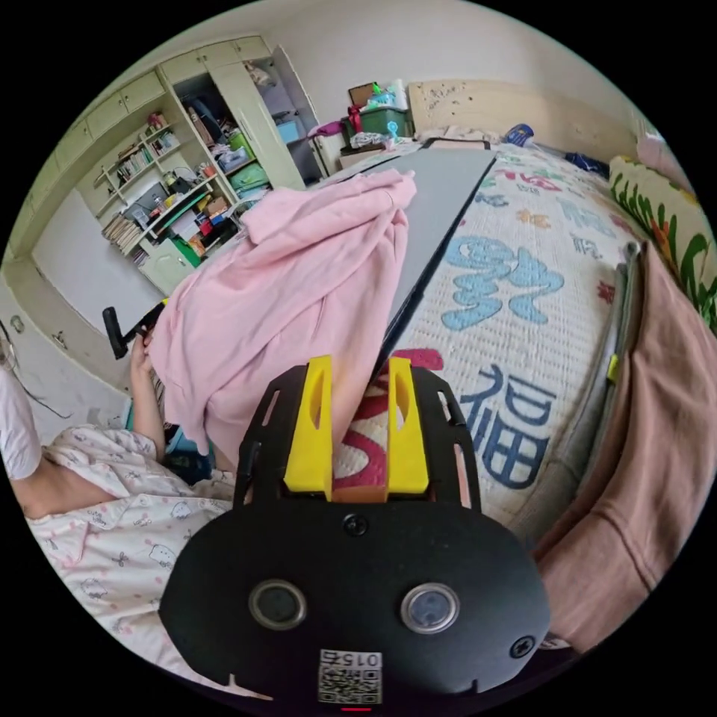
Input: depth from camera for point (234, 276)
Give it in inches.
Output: Approximately 14.6 inches.
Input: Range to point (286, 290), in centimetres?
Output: Approximately 32.1 centimetres.
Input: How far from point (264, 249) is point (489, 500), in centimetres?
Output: Approximately 51.2 centimetres.
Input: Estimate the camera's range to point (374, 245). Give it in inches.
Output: Approximately 12.6 inches.
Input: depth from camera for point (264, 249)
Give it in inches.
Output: Approximately 14.2 inches.
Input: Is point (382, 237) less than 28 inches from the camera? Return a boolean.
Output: True
